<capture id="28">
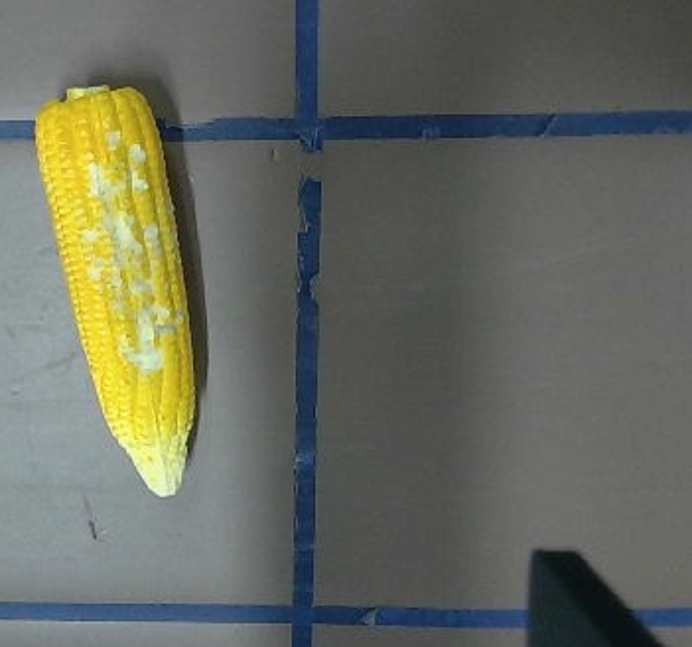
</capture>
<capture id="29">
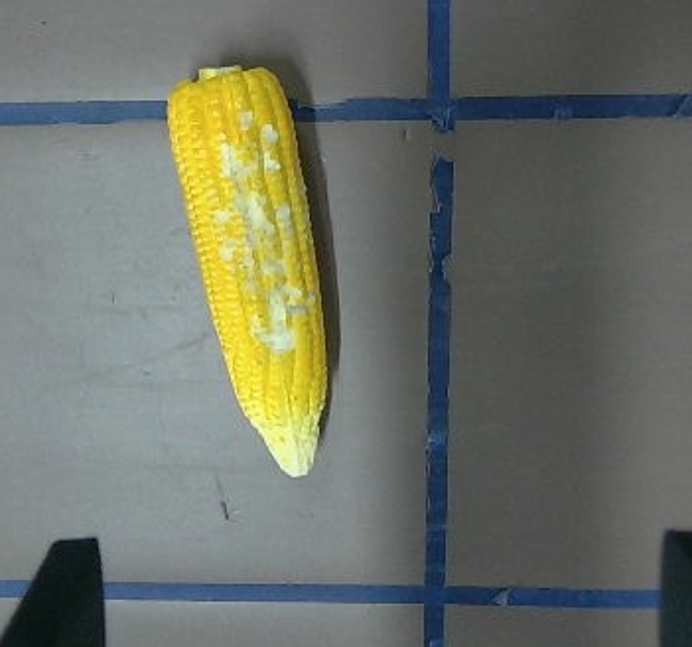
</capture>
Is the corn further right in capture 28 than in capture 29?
no
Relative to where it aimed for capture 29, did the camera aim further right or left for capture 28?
right
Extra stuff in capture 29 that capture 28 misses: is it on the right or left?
left
